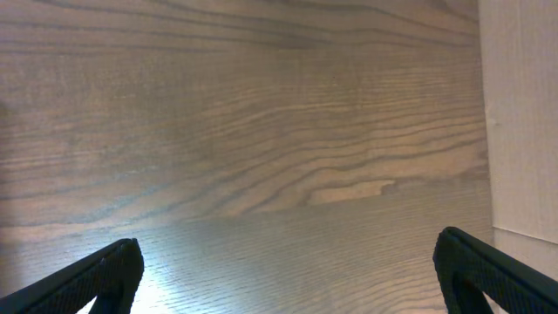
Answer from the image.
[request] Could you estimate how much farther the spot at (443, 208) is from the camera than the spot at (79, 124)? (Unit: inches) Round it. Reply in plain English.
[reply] The spot at (443, 208) is 4 in farther back.
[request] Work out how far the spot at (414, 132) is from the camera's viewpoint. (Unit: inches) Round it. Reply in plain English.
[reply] It's 15 in away.
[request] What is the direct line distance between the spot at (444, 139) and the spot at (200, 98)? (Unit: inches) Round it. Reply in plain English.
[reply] My estimate is 13 in.
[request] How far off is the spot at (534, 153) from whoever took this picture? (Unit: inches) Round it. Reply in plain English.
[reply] The spot at (534, 153) sits about 14 in away.
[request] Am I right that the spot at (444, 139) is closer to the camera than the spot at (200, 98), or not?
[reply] No
